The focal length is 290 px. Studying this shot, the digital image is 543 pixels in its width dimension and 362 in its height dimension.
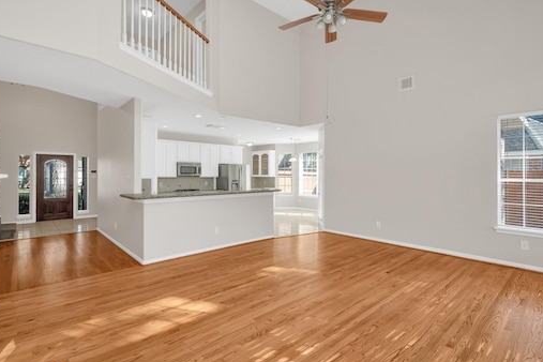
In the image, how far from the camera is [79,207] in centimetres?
891

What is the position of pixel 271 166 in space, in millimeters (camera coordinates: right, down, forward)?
(7, -535, 10633)

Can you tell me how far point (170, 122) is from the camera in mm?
6609

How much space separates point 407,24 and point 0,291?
7123 millimetres

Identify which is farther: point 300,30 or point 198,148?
point 198,148

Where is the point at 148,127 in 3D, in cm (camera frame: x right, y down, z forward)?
(-242, -105, 576)

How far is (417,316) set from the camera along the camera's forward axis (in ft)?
9.00

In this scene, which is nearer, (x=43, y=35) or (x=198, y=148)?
(x=43, y=35)

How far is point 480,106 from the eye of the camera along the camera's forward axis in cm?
445

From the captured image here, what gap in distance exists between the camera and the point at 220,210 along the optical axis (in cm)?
523

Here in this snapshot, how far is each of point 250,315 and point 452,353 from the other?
5.41 ft

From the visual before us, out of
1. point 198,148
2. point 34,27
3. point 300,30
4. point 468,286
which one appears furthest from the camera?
point 198,148

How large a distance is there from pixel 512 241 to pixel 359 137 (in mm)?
3051

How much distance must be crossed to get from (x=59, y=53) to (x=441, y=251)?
5.89m

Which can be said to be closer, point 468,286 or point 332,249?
point 468,286

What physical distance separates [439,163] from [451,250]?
4.74 ft

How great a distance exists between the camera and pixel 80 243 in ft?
18.7

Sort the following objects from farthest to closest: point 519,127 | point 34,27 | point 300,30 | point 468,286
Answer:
point 300,30 → point 519,127 → point 468,286 → point 34,27

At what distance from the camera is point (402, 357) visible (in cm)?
214

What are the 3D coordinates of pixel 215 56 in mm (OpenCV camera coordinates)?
(-1022, -2302, 5362)

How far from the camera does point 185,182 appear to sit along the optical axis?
876 centimetres

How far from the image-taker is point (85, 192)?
29.4ft

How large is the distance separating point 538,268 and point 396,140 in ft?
9.08
